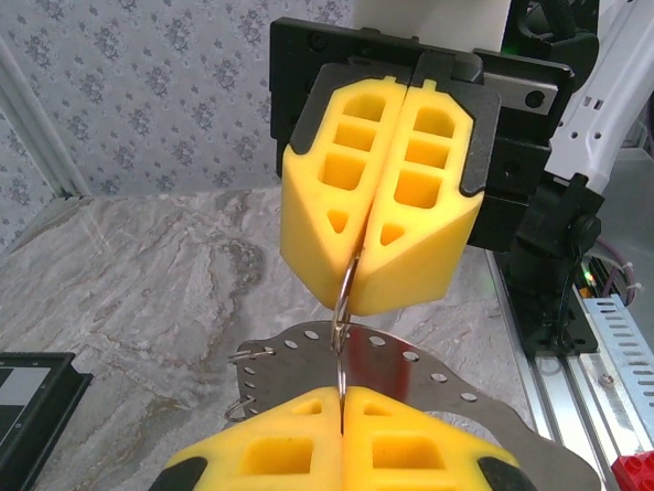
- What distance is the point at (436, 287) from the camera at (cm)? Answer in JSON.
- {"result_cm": 11.3}
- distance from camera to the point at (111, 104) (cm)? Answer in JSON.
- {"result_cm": 74.2}
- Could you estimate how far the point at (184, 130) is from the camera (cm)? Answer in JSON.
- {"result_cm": 76.3}
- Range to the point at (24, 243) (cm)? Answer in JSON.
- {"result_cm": 68.7}
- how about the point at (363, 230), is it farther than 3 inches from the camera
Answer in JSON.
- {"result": true}
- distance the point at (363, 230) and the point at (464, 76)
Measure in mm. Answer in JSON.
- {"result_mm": 61}
